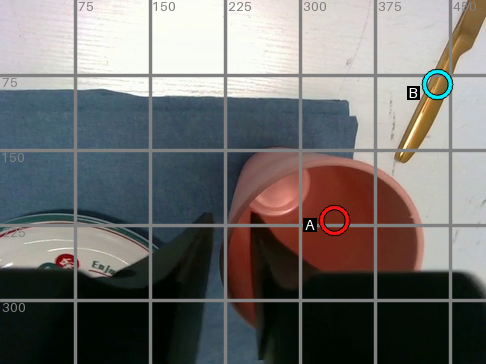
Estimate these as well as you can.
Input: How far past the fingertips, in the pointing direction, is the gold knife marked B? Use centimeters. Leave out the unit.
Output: 13.9
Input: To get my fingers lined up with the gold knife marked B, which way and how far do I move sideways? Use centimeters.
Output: right 16.6
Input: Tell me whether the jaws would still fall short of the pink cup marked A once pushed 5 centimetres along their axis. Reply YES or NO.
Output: NO
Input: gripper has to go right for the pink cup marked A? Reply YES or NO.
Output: YES
